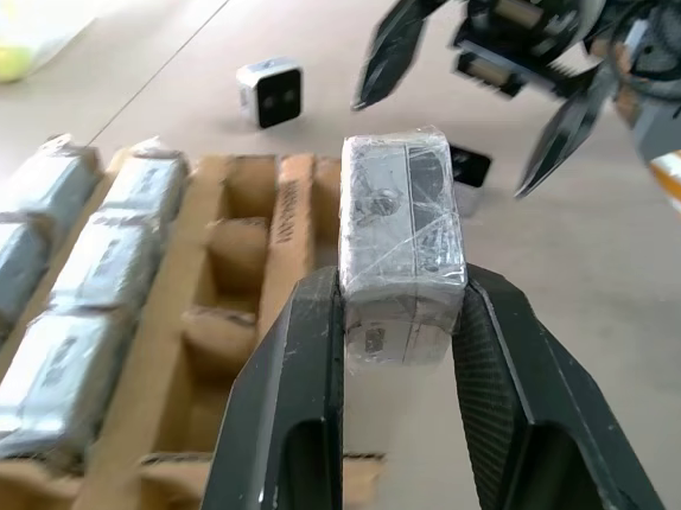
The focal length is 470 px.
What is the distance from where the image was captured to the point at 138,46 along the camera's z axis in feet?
1.343

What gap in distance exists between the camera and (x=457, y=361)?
91 mm

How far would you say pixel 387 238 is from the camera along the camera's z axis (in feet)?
0.285

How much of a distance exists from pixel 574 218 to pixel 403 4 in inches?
6.25

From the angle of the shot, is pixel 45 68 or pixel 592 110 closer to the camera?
pixel 592 110

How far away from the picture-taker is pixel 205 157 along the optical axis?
0.244m

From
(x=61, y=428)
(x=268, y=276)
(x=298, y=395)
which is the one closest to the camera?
(x=298, y=395)

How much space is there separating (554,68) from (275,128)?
18.5 centimetres

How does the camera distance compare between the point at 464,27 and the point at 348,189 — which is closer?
the point at 348,189

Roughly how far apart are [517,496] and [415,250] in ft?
0.136

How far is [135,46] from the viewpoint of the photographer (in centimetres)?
40.9

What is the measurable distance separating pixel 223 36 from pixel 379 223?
1.368 feet

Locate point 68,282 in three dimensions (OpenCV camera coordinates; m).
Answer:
(-0.096, 0.010, 0.166)

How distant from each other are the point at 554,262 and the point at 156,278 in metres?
0.202

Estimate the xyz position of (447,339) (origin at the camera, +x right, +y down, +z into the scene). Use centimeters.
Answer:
(2.2, 1.7, 9.5)

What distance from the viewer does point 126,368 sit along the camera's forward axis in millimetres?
158

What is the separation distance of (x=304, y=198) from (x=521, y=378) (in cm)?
17.1

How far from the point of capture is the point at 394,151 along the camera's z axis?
0.100 metres

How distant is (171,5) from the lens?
47.5 centimetres

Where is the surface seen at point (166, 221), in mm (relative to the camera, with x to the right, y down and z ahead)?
(-76, -15, 205)

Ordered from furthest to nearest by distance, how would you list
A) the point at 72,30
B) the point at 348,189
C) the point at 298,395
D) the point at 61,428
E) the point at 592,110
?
the point at 72,30 > the point at 592,110 > the point at 61,428 > the point at 348,189 > the point at 298,395

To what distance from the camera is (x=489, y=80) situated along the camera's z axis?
0.264m
